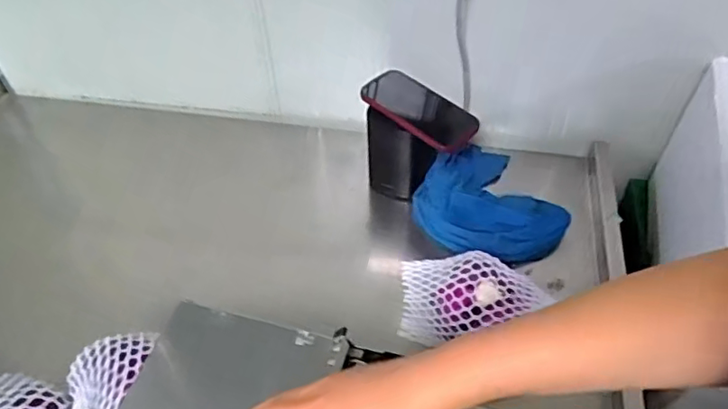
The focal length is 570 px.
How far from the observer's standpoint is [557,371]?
1.227 feet

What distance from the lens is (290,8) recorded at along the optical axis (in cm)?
82.9

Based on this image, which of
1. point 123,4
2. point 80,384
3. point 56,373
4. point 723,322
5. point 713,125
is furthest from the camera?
point 56,373

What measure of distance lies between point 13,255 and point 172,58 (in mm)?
476

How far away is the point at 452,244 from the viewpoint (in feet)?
2.610

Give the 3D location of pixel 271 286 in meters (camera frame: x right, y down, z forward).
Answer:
(-0.202, 0.180, 1.234)

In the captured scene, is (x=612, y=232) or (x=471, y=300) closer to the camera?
(x=471, y=300)

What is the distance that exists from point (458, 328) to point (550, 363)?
0.263m

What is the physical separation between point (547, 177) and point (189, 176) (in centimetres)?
67.1

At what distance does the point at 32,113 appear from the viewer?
1.042m

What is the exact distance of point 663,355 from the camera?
36.4 cm

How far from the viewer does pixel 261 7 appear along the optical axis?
32.56 inches

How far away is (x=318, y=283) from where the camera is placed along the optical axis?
121.6 centimetres

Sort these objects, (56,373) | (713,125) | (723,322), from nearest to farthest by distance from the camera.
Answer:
(723,322), (713,125), (56,373)

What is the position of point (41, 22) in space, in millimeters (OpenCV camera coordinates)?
(-515, -292, 909)

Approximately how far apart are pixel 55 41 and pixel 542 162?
2.715 ft

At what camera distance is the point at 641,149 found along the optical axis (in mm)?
921

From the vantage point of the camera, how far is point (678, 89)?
2.794 ft

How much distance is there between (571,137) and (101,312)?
3.026 feet

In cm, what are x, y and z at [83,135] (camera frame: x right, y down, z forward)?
(-52.6, -12.9, 106.4)

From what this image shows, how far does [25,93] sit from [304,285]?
2.100 feet

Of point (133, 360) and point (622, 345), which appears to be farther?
point (133, 360)

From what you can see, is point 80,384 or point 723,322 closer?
point 723,322
